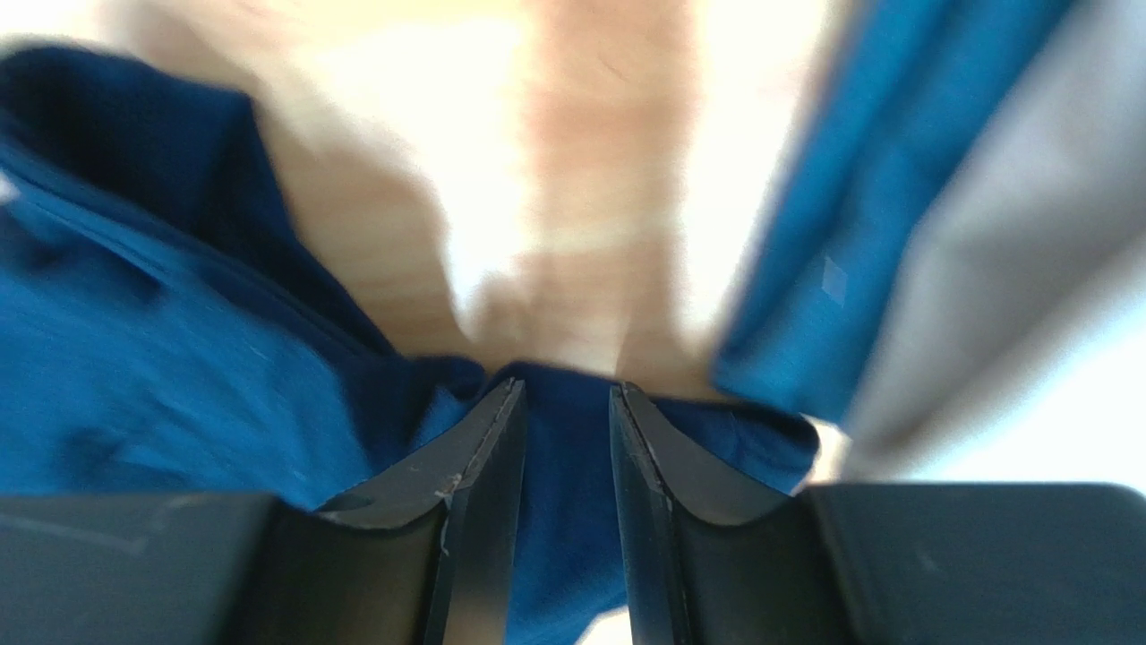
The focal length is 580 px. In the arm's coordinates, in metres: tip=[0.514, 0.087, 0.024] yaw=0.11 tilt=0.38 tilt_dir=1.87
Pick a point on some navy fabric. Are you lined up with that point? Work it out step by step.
Navy fabric: pixel (197, 271)
Where the gripper would land: (564, 381)
Error right in the image: about -0.075 m
Error up in the image: about 0.039 m
Image right, in the arm's axes = (cos(yaw), sin(yaw)) = (cos(0.11), sin(0.11)) = (0.994, 0.110)
Image up, in the arm's axes = (-sin(yaw), cos(yaw)) = (-0.110, 0.994)
Move = error right * image right + error up * image up = -0.075 * (0.994, 0.110) + 0.039 * (-0.110, 0.994) = (-0.079, 0.031) m
New position = tip + move = (0.514, 0.087) + (-0.079, 0.031) = (0.435, 0.118) m
Length of the move = sqrt((-0.079)^2 + 0.031^2) = 0.085 m
Lined up (within 0.02 m)? 0.085 >= 0.02, so no
